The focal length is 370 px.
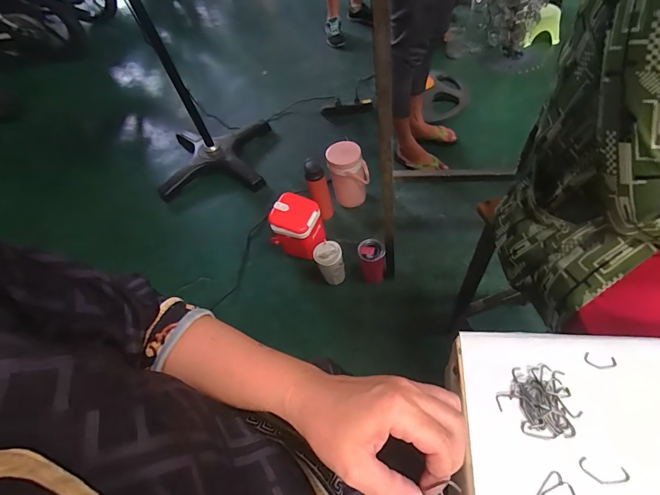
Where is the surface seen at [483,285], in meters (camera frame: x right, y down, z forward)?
(0.613, 0.152, 1.433)

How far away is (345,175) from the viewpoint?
1503 mm

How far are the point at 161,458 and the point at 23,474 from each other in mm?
62

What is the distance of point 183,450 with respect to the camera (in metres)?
0.211

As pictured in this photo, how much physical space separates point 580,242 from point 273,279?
1.203 meters

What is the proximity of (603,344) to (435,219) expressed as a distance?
1.265 m

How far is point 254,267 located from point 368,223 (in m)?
0.514

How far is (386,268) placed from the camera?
4.651 ft

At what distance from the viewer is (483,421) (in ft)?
1.176

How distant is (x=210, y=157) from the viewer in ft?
6.164

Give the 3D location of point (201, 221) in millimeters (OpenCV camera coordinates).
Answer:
(-637, -130, 1957)

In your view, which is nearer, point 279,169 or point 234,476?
point 234,476

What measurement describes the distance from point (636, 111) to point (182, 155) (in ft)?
6.913

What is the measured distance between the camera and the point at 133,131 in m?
2.358

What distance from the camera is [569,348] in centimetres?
38.4

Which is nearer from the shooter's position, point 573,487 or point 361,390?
point 361,390

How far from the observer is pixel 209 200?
1892 mm

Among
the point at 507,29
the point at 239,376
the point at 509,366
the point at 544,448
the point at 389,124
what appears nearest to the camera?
the point at 239,376

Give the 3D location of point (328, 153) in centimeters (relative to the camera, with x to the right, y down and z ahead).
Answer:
(0.0, -37.6, 151.0)

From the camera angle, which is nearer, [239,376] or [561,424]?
[239,376]

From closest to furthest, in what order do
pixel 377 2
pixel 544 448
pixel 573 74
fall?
pixel 544 448 → pixel 573 74 → pixel 377 2

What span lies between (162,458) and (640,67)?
47.5cm

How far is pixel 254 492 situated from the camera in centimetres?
26.9
